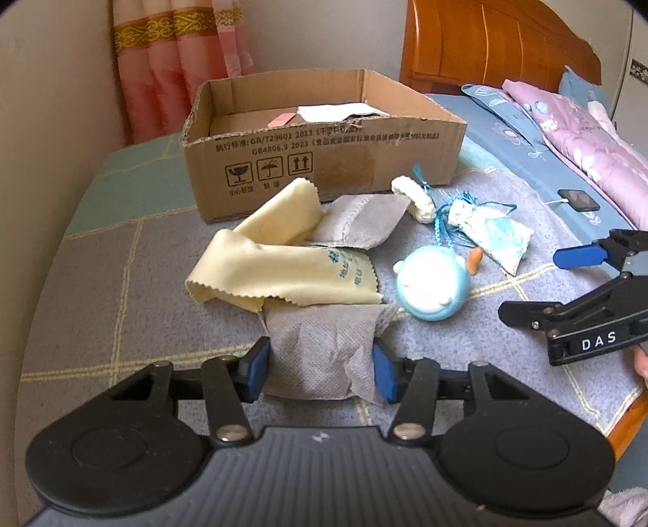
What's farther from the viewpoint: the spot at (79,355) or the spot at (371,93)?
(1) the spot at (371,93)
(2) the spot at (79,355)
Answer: (1)
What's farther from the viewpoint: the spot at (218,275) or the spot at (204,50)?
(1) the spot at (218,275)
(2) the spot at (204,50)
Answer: (2)
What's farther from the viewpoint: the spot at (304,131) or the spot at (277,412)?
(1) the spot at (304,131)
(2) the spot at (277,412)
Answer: (1)
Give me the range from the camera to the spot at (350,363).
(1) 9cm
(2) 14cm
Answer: (2)
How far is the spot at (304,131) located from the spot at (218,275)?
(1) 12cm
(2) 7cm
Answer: (1)
